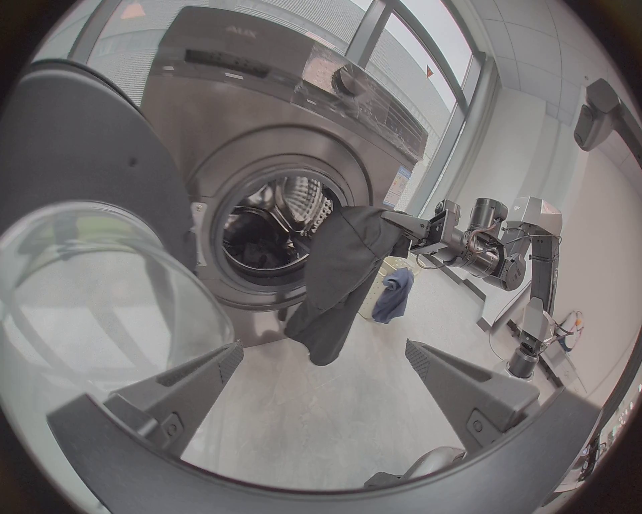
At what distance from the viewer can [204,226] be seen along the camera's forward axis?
264 mm

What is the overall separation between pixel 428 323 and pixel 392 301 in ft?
1.965

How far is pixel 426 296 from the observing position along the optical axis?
1380 millimetres

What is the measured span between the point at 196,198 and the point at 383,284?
0.737 metres

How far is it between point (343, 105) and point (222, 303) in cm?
48.2

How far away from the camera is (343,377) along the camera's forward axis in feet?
1.940

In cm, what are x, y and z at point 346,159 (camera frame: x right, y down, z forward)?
(5.2, -19.1, 31.7)

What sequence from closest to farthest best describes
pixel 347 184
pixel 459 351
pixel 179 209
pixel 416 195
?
pixel 179 209
pixel 347 184
pixel 459 351
pixel 416 195

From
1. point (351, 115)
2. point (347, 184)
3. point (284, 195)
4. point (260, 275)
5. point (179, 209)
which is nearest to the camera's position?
point (179, 209)

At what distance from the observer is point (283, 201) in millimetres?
612

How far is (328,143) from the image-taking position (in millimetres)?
280

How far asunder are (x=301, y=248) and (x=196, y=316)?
1.677 ft

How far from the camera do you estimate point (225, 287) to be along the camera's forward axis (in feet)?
1.200

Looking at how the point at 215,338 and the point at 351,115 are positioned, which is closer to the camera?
the point at 215,338

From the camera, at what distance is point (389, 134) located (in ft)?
0.988

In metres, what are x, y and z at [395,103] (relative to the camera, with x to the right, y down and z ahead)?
(0.154, -0.313, 0.269)

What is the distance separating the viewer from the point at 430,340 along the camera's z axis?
915 millimetres

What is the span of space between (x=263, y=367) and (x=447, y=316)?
4.740ft

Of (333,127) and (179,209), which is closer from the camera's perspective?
(179,209)

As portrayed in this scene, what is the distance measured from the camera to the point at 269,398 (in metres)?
0.446

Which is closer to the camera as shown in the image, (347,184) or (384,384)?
(347,184)

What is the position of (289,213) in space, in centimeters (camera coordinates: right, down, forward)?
(-12.2, -16.5, 65.9)

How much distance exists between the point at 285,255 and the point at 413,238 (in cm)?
49.8
